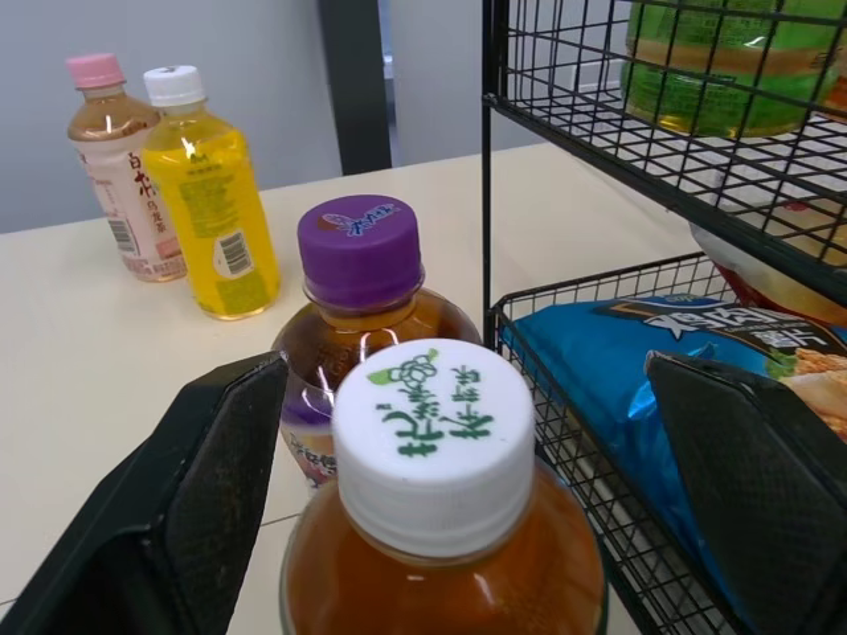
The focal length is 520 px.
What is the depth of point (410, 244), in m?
0.12
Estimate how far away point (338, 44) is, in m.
0.58
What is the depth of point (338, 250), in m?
0.12
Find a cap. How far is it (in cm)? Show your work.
Position in the image: (433, 426)
Endpoints: (430, 339), (436, 556)
Apparent span = sqrt((436 - 430)**2 + (556 - 339)**2) = 217 px
Real span ~ 3.0 cm
Distance from the camera = focal length * real span / apparent span = 520 * 3.0 / 217 = 7.2 cm
